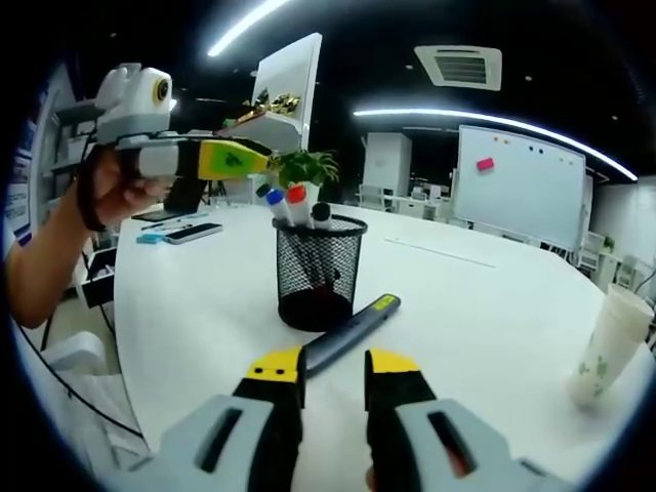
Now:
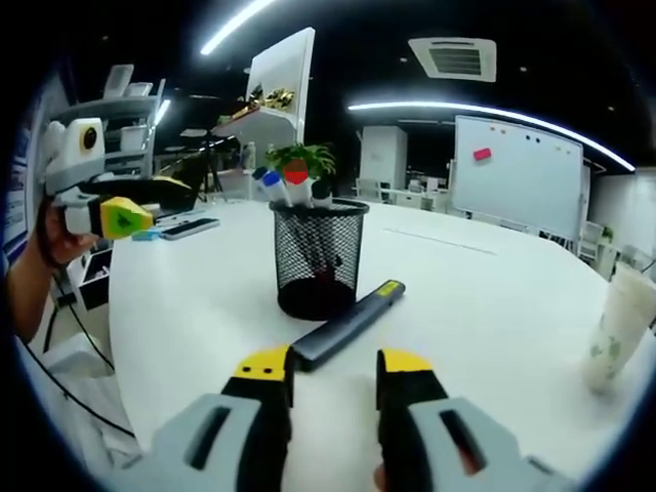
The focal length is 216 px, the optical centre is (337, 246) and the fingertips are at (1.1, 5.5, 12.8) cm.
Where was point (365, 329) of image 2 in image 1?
[360, 342]
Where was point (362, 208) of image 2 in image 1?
[361, 228]
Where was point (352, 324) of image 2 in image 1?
[347, 336]
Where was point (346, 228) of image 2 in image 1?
[345, 247]
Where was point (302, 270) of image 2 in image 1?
[302, 284]
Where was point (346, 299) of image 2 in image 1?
[343, 312]
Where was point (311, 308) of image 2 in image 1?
[309, 319]
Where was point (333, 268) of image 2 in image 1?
[331, 283]
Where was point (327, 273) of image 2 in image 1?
[325, 287]
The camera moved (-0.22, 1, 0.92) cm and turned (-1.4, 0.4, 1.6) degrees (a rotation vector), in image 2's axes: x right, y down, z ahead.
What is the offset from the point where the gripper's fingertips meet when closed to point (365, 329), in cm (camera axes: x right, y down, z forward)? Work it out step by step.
Match in image 1: (360, 342)
Lens distortion: small
Without the rotation = (360, 342) rotated by (1.4, -0.4, -1.6) degrees = (361, 335)
Disparity in y = 335 - 329 = 6 px, too small to triangulate
Depth ≈ 17.3 cm
Right of the camera ≈ 2.3 cm
Down from the camera ≈ 7.1 cm
Offset = (right, down, depth) - fingertips = (2.3, 7.1, 17.3) - (1.1, 5.5, 12.8) = (1.2, 1.6, 4.5) cm
Between the fingers? no
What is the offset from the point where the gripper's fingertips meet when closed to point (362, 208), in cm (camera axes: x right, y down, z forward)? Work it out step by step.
Match in image 1: (361, 228)
Lens distortion: small
Without the rotation = (361, 228) rotated by (1.4, -0.4, -1.6) degrees = (359, 222)
Disparity in y = 222 - 208 = 14 px
Pixels from centre = 222 - 246 = -24 px
Depth = (focal length · move down - pixels from centre · move ahead) / disparity = (216 · 1 - (-24) · 0.92) / 14 = (216 - (-22.08)) / 14 = 238.08 / 14 = 17.0 cm
Right of the camera = (x - centre x) · depth / focal length = (362 - 337) · 17.0 / 216 = 2.0 cm
Down from the camera = (y - centre y) · depth / focal length = (208 - 246) · 17.0 / 216 = -3.0 cm
Offset = (right, down, depth) - fingertips = (2.0, -3.0, 17.0) - (1.1, 5.5, 12.8) = (0.9, -8.5, 4.2) cm
Between the fingers? no
